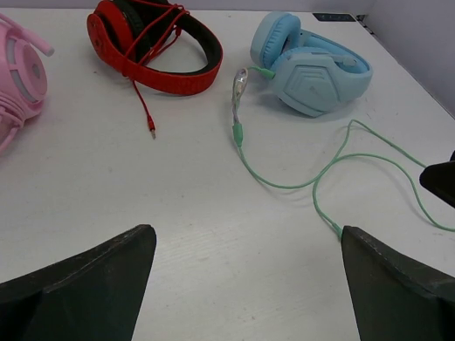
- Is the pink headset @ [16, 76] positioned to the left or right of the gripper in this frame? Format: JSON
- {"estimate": "left"}
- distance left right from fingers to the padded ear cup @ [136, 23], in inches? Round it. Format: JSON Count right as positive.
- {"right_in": -6}
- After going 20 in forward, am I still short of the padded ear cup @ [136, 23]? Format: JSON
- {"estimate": false}
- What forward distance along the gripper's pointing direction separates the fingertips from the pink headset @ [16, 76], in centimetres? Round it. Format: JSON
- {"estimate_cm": 23}
